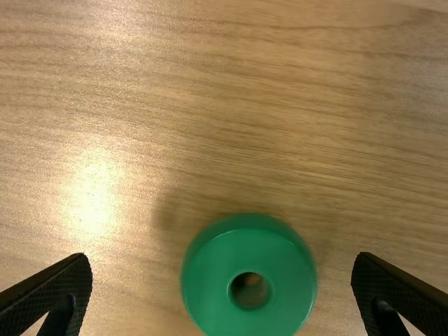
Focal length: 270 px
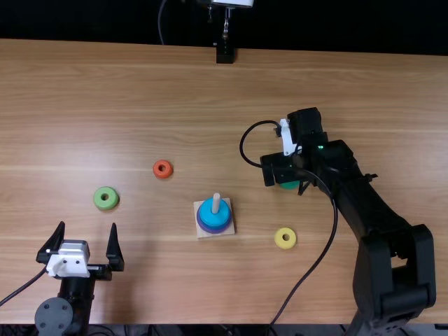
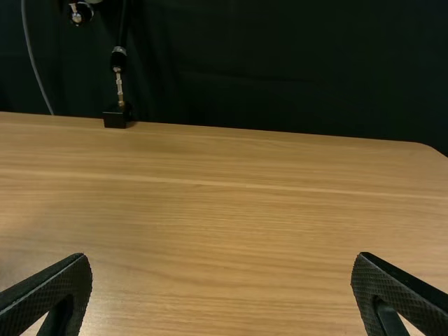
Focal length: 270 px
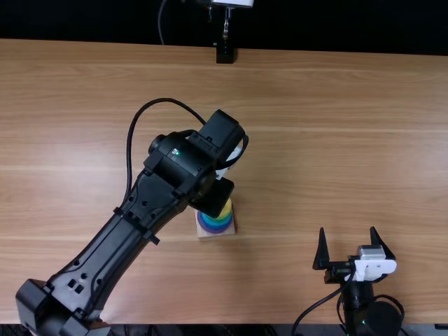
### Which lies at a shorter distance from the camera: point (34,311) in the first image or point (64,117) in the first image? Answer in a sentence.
Comparing point (34,311) in the first image and point (64,117) in the first image, the smaller distance from the camera belongs to point (34,311) in the first image.

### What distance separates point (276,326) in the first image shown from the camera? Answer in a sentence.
Point (276,326) in the first image shown lies at roughly 11.0 cm from the camera.

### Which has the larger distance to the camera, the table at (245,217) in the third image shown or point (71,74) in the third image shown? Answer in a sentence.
Checking the table at (245,217) in the third image shown against point (71,74) in the third image shown, the farther from the camera turns out to be point (71,74) in the third image shown.

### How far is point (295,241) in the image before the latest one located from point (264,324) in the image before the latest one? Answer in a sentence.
distance from point (295,241) in the image before the latest one to point (264,324) in the image before the latest one is roughly 11.4 cm

